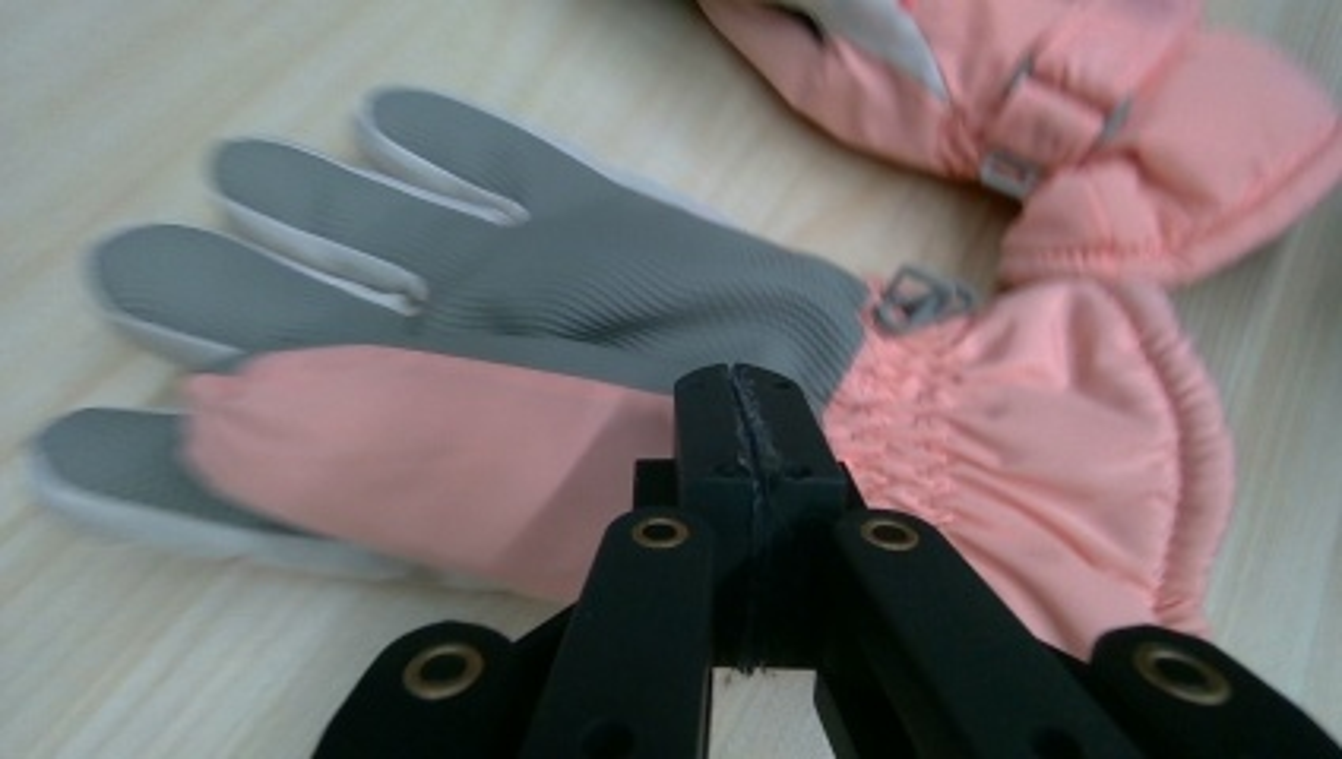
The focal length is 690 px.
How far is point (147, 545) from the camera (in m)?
0.14
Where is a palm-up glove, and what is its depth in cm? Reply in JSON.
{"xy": [397, 311], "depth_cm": 16.1}
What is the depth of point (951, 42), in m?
0.16
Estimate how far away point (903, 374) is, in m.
0.15
